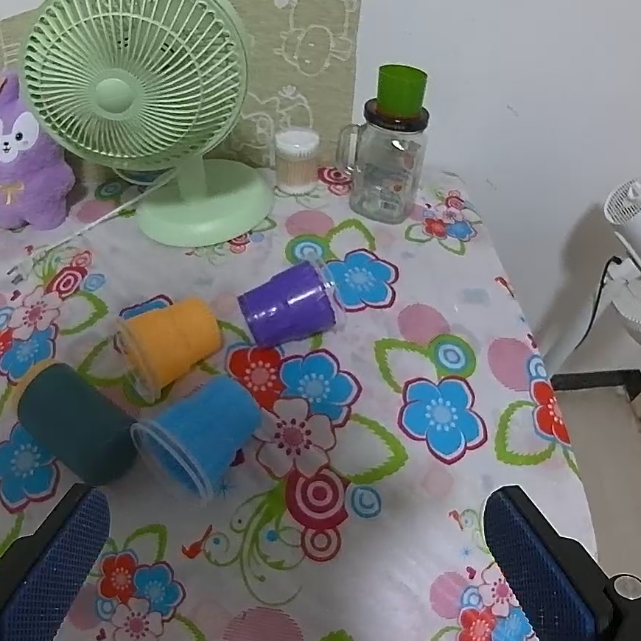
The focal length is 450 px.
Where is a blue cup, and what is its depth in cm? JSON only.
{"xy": [190, 442], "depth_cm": 29.5}
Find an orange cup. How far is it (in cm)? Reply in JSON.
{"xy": [166, 339], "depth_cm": 35.6}
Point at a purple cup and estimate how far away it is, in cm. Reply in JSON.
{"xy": [292, 306], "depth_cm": 38.4}
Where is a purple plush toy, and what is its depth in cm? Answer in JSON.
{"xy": [31, 180], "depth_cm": 48.1}
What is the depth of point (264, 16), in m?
0.434
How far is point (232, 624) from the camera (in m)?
0.284
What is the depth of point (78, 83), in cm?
29.8
